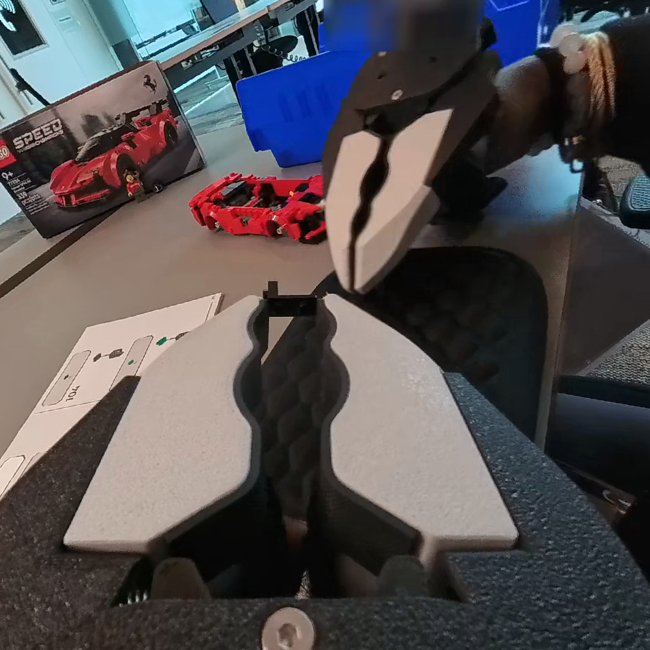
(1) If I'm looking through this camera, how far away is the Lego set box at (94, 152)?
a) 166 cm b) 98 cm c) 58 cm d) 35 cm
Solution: c
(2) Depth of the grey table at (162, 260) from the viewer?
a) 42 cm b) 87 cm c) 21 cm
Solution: a
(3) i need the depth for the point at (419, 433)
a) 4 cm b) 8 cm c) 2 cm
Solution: b
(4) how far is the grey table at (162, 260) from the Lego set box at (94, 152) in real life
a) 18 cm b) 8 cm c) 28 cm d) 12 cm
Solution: c
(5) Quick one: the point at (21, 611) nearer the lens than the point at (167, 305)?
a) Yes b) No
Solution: a
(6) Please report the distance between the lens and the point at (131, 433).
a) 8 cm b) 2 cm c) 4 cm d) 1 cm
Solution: a
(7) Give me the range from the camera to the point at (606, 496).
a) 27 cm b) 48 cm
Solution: a
